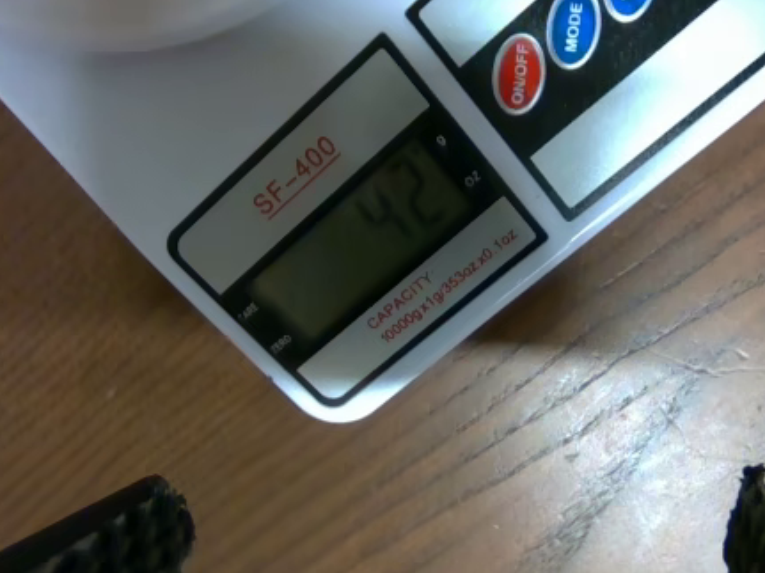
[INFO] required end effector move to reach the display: Left 1.9 cm / up 3.1 cm / forward 5.3 cm
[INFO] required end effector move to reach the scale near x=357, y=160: Left 2.2 cm / up 4.7 cm / forward 5.6 cm
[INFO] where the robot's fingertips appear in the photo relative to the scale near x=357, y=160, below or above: Below
